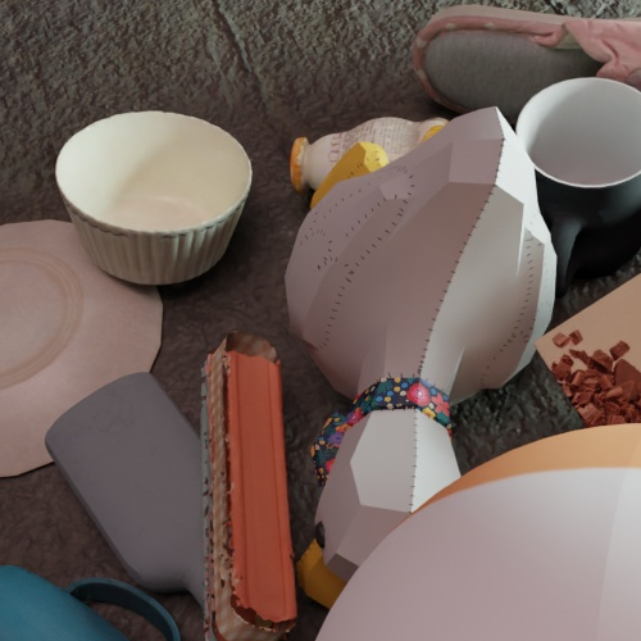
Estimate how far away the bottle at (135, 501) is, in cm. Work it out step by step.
Edge pixels: (74, 406), (202, 602)
Physical span ≈ 12.5 cm
Span in pixels = √((202 - 74)² + (602 - 406)²) = 234 px
Focal length ≈ 1180 px
Distance from the camera = focal length · physical span / span in pixels = 1180 · 12.5 / 234 = 63.0 cm
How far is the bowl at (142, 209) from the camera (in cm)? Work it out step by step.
Edge pixels: (54, 176), (253, 176)
Physical span ≈ 12.3 cm
Span in pixels = 253 - 54 = 199 px
Distance from the camera = focal length · physical span / span in pixels = 1180 · 12.3 / 199 = 72.9 cm
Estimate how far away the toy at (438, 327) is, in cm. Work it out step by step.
Edge pixels: (497, 110), (328, 606)
Physical span ≈ 27.1 cm
Span in pixels = √((497 - 328)² + (606 - 110)²) = 524 px
Distance from the camera = focal length · physical span / span in pixels = 1180 · 27.1 / 524 = 61.0 cm
